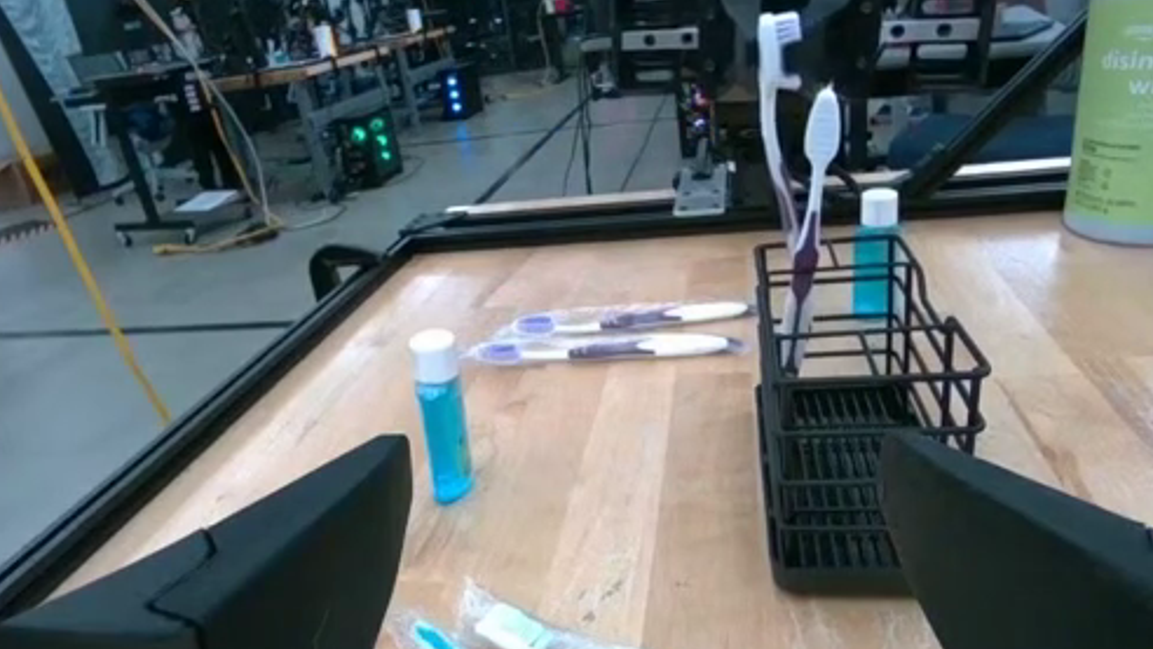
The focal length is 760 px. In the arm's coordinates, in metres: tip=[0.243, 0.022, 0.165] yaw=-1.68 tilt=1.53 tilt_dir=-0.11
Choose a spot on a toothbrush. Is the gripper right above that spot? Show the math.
Toothbrush: at (509, 631)
Where the gripper would land: below the picture
Gap right in the picture ~ -0.060 m
Gap up in the picture ~ 0.148 m
Picture right, in the arm's axes = (cos(yaw), sin(yaw)) = (cos(-1.68), sin(-1.68)) = (-0.109, -0.994)
Picture up, in the arm's axes = (-sin(yaw), cos(yaw)) = (0.994, -0.109)
Move = gap right * picture right + gap up * picture up = -0.060 * (-0.109, -0.994) + 0.148 * (0.994, -0.109) = (0.154, 0.044) m
Target = tip + move = (0.243, 0.022) + (0.154, 0.044) = (0.397, 0.066) m
Distance to move = sqrt(0.154**2 + 0.044**2) = 0.160 m
Lined up (within 0.02 m)? 0.160 >= 0.02, so no
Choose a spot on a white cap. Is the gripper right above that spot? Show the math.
White cap: at (432, 343)
Where the gripper would land: below the picture
Gap right in the picture ~ -0.093 m
Gap up in the picture ~ 0.260 m
Picture right, in the arm's axes = (cos(yaw), sin(yaw)) = (cos(-1.68), sin(-1.68)) = (-0.109, -0.994)
Picture up, in the arm's axes = (-sin(yaw), cos(yaw)) = (0.994, -0.109)
Move = gap right * picture right + gap up * picture up = -0.093 * (-0.109, -0.994) + 0.260 * (0.994, -0.109) = (0.269, 0.064) m
Target = tip + move = (0.243, 0.022) + (0.269, 0.064) = (0.512, 0.086) m
Distance to move = sqrt(0.269**2 + 0.064**2) = 0.277 m
Lined up (within 0.02 m)? 0.277 >= 0.02, so no
